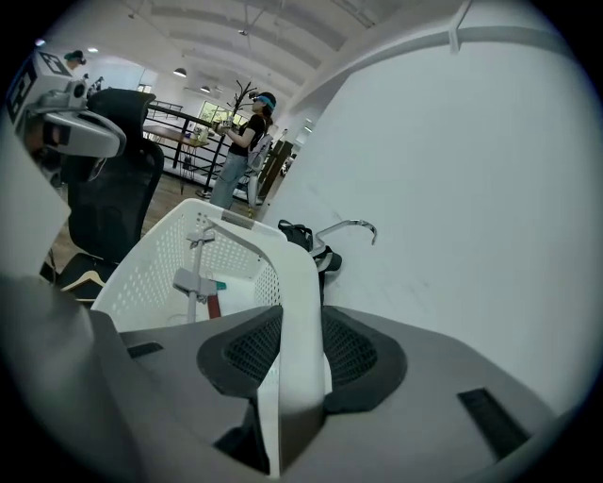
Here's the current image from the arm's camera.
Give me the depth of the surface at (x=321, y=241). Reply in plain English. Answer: I'd say 565 millimetres.
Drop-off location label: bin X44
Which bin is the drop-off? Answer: Bin X44
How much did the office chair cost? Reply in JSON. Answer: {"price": null, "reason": "The photo can't show what the chair cost."}
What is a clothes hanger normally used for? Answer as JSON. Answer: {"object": "clothes hanger", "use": "hanging up clothes"}
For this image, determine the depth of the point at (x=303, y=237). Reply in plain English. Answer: Approximately 586 millimetres.
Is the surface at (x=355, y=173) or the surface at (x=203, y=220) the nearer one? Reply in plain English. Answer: The surface at (x=203, y=220), I think.
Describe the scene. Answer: A fisheye view from a gripper shows a white perforated basket with a few items in it, next to a plain white surface. A black mesh chair and part of a white robot are on the left. In the background, a person in a black top and jeans stands near a dark railing in a bright indoor space.
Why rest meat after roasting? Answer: So it keeps its juices
